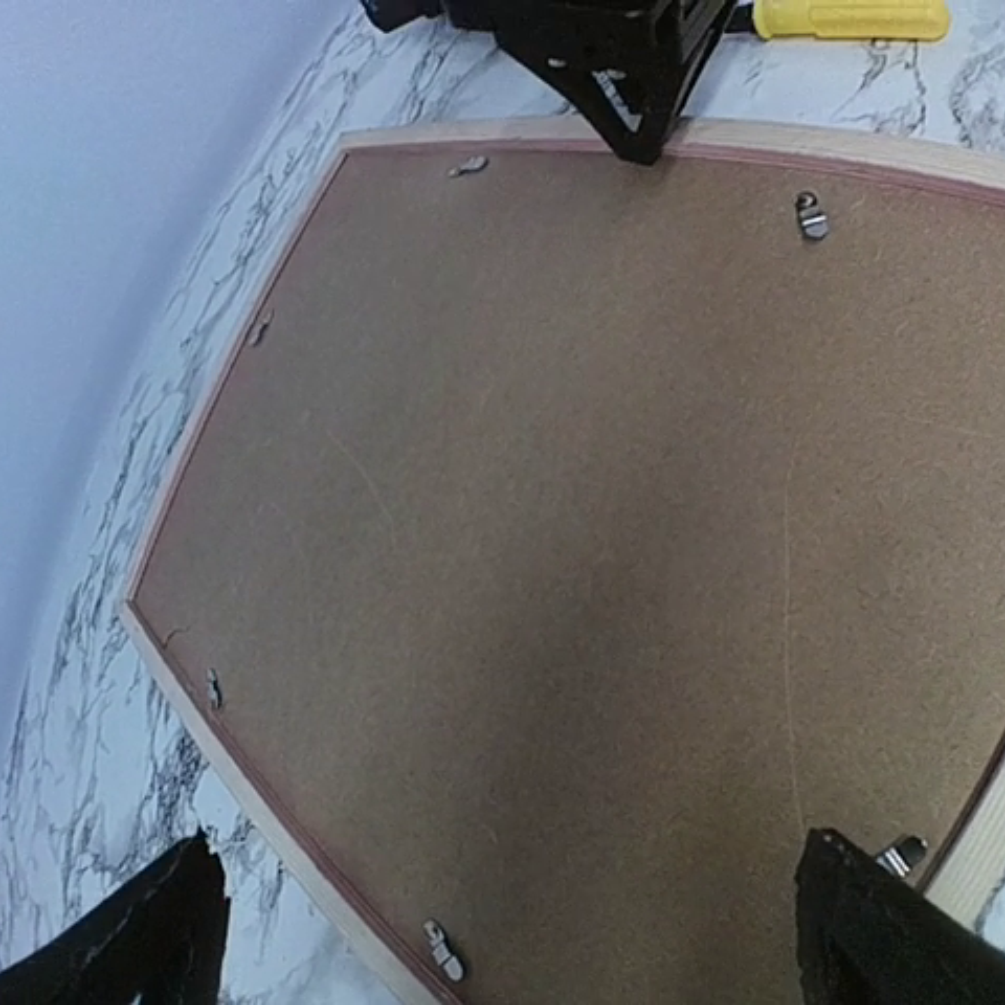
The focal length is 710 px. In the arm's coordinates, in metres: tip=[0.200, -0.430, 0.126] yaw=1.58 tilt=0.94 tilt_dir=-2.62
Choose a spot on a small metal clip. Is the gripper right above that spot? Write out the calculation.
Small metal clip: at (442, 957)
Where the gripper would land: (718, 819)
Gap right in the image ≈ -0.095 m
Gap up in the image ≈ -0.050 m
Image right, in the arm's axes = (cos(yaw), sin(yaw)) = (cos(1.58), sin(1.58)) = (-0.009, 1.000)
Image up, in the arm's axes = (-sin(yaw), cos(yaw)) = (-1.000, -0.009)
Move = gap right * image right + gap up * image up = -0.095 * (-0.009, 1.000) + (-0.050) * (-1.000, -0.009) = (0.051, -0.095) m
New position = tip + move = (0.200, -0.430) + (0.051, -0.095) = (0.251, -0.525) m
Length of the move = sqrt(0.051^2 + (-0.095)^2) = 0.108 m
Lined up (within 0.02 m)? 0.108 >= 0.02, so no
